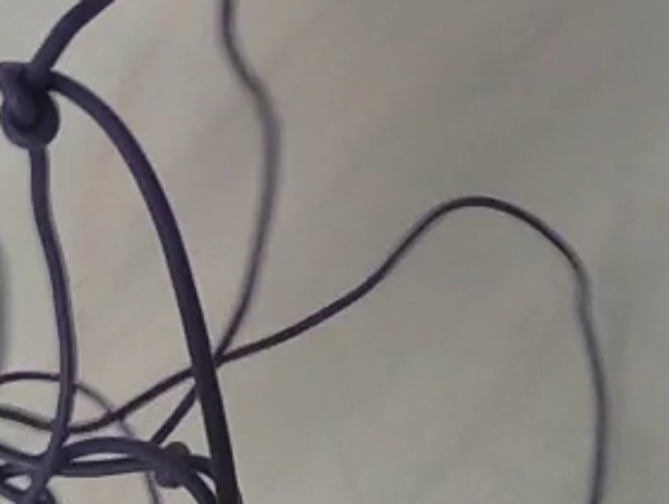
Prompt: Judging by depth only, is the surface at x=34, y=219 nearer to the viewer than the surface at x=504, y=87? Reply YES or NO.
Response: NO

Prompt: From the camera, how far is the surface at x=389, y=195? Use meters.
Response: 0.219 m

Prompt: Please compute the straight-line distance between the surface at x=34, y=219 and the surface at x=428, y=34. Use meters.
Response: 0.125 m

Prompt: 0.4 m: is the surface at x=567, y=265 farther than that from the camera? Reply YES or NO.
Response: NO

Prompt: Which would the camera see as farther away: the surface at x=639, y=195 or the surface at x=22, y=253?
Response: The surface at x=22, y=253

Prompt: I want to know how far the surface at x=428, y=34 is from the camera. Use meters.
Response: 0.220 m

